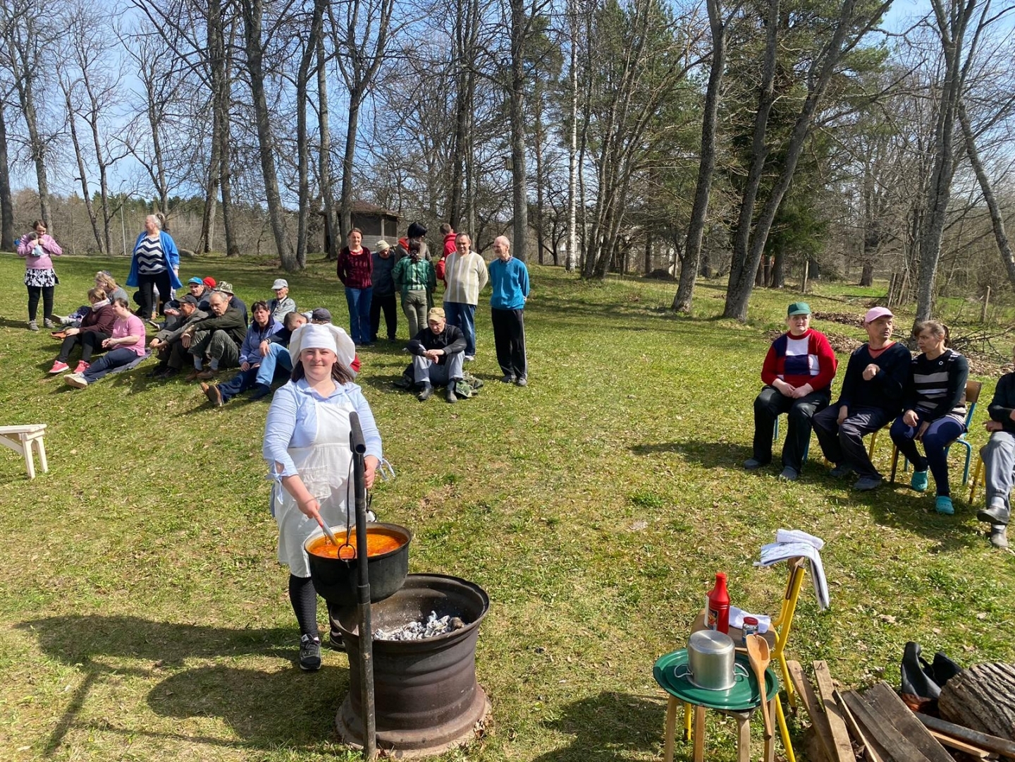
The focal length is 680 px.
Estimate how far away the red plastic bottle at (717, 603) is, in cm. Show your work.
Edges: (719, 571), (716, 630)
Physical size ~ 26.5 cm
Apparent size = sqrt((719 - 716)**2 + (630 - 571)**2) = 59 px
Depth = focal length * physical size / apparent size = 680 * 26.5 / 59 = 305.4 cm
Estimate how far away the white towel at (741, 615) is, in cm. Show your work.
Edges: (729, 615), (769, 627)
Physical size ~ 20.6 cm
Apparent size = sqrt((769 - 729)**2 + (627 - 615)**2) = 42 px
Depth = focal length * physical size / apparent size = 680 * 20.6 / 42 = 333.5 cm
